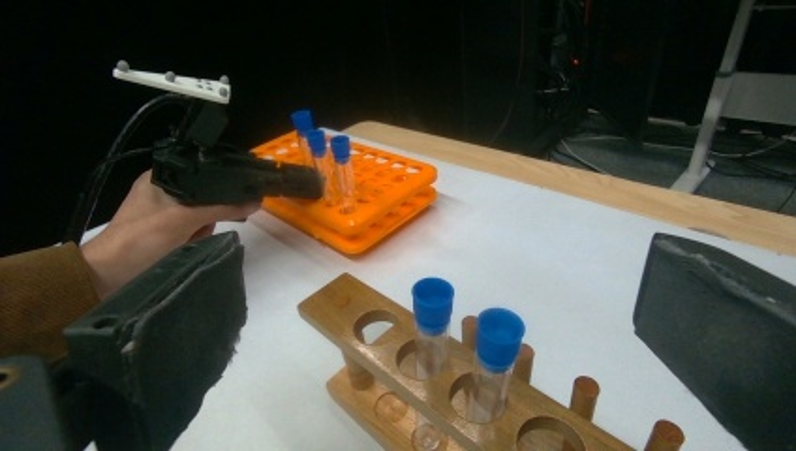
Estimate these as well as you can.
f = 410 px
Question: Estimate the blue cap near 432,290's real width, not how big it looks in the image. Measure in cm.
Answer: Approximately 1.4 cm.

